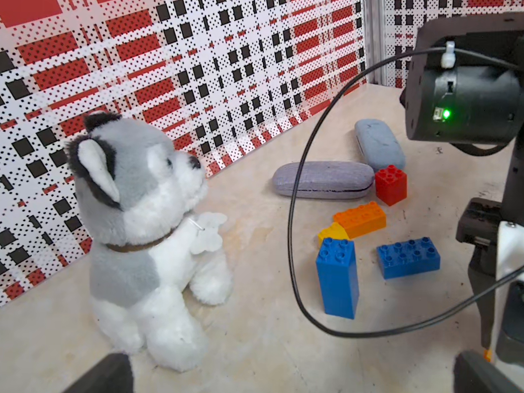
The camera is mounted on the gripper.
- As the wrist camera sees it, which direction, right or left, takes the gripper away from contact with the orange brick at x=365, y=219?
- Left.
- If this photo were rotated a full 360 degrees, would the stuffed dog end up to the left or right of the blue brick at x=338, y=252?
- Left.
- In a left-right mirrored copy of the photo, which side of the stuffed dog is the orange brick at x=365, y=219 on, left or right?
- Left.
- Would the camera flash's light be weaker by the time it reached the stuffed dog than at the orange brick at x=365, y=219?
- No.
- If the orange brick at x=365, y=219 and the stuffed dog swapped places, would the orange brick at x=365, y=219 end up closer to the camera than it is now?
- Yes.
